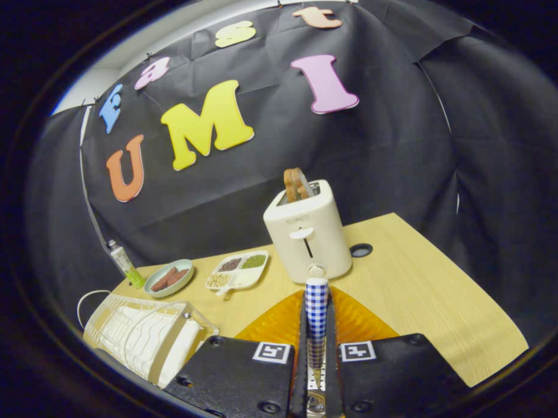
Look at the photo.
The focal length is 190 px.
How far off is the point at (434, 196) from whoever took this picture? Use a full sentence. The estimated depth of the point at (434, 196) from the camera is 0.544 m.
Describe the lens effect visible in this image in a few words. Strong fisheye distortion with dark corners.
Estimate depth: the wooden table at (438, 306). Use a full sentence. Relative to the camera, the wooden table at (438, 306) sits at a depth of 0.162 m.
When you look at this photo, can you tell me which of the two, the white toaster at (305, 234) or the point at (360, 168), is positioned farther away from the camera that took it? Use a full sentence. Of the white toaster at (305, 234) and the point at (360, 168), the one sitting further away is the point at (360, 168).
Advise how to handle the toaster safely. Hold it by its outer sides and keep clear of the slots, which may be hot.
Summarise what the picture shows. A gripper holds a blue-and-white checked object in front of a white toaster on a light wooden table, with dishes of food nearby and colourful letters on a black backdrop.
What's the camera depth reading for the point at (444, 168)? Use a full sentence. Relative to the camera, the point at (444, 168) sits at a depth of 0.501 m.
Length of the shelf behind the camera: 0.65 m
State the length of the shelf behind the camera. The shelf behind the camera is 0.65 m long.
